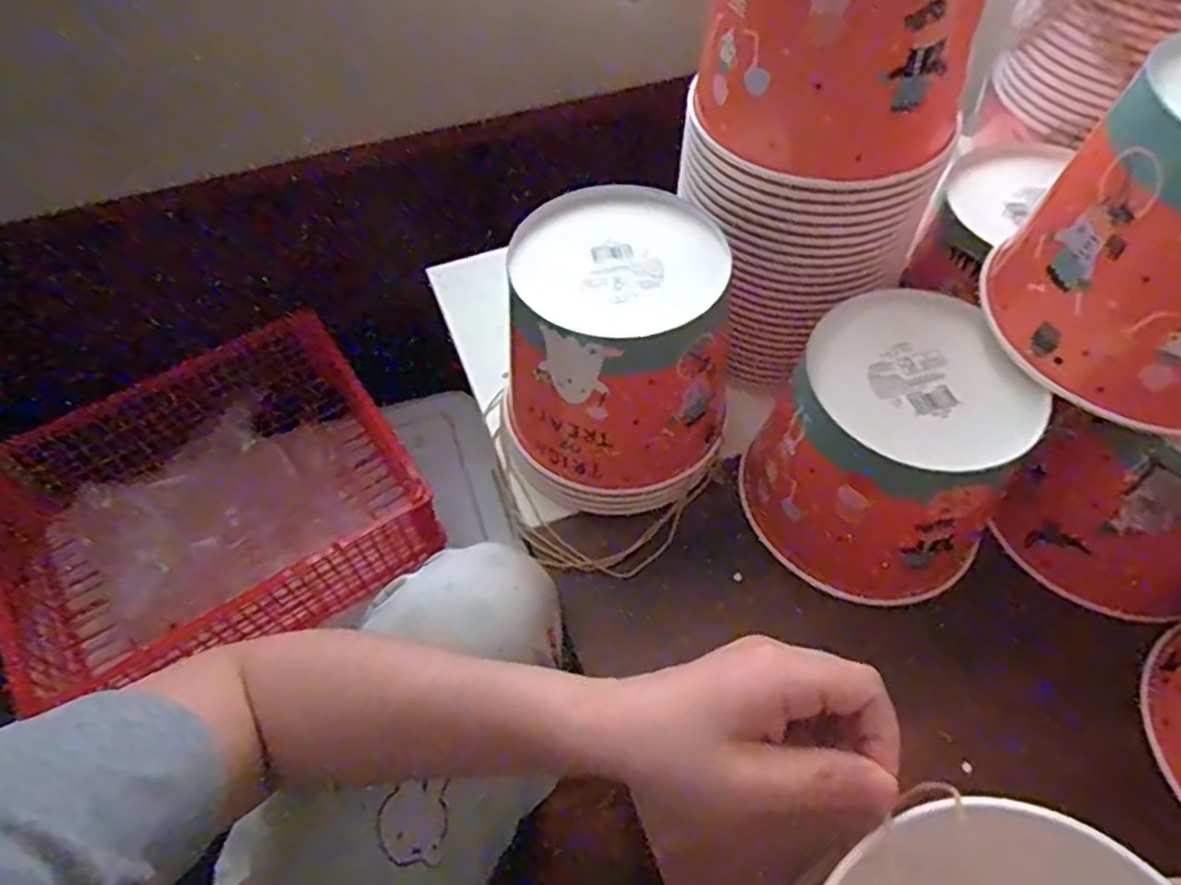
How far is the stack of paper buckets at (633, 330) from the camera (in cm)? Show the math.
Edges: (614, 184), (614, 516)
Real span ≈ 21.6 cm
Apparent span = 516 - 184 = 332 px
Focal length ≈ 730 px
Depth = focal length · real span / apparent span = 730 · 21.6 / 332 = 47.5 cm
